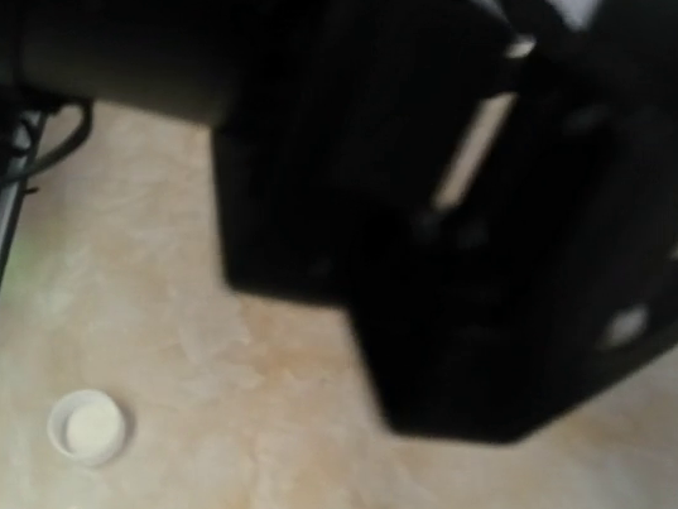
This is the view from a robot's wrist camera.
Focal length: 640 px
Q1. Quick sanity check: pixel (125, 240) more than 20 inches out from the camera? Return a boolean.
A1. False

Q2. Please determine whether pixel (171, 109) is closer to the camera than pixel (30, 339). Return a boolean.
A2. True

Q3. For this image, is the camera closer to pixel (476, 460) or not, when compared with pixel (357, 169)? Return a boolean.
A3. False

